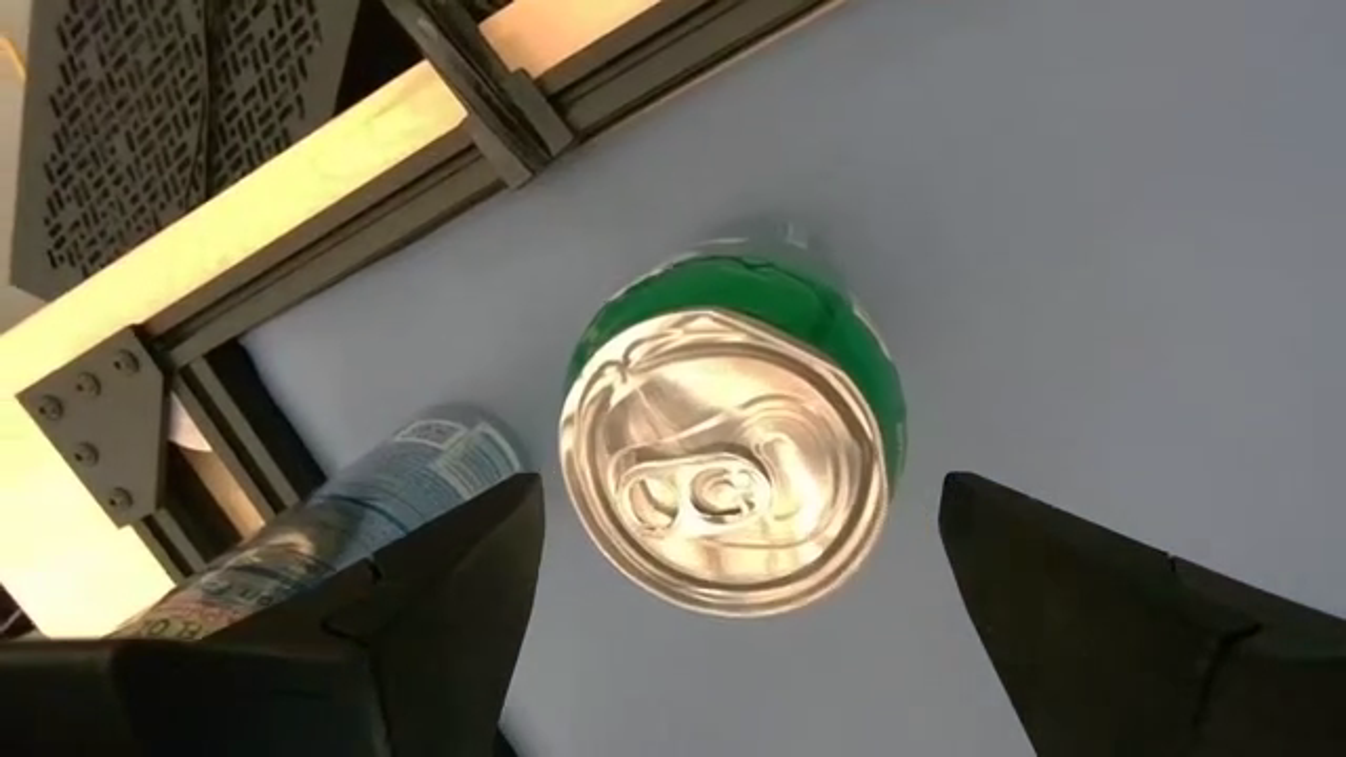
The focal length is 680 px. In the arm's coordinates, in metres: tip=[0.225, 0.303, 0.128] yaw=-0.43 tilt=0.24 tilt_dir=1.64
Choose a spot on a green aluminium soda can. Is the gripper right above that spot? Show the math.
Green aluminium soda can: at (737, 411)
Going straight down, the gripper lands at: (742, 504)
Offset right in the picture ≈ -0.001 m
Offset up in the picture ≈ 0.016 m
Picture right, in the arm's axes = (cos(yaw), sin(yaw)) = (cos(-0.43), sin(-0.43)) = (0.909, -0.417)
Picture up, in the arm's axes = (-sin(yaw), cos(yaw)) = (0.417, 0.909)
Move = offset right * picture right + offset up * picture up = -0.001 * (0.909, -0.417) + 0.016 * (0.417, 0.909) = (0.006, 0.015) m
Goal = tip + move = (0.225, 0.303) + (0.006, 0.015) = (0.231, 0.318) m
Distance to move = sqrt(0.006^2 + 0.015^2) = 0.016 m
Lined up (within 0.02 m)? 0.016 < 0.02, so yes
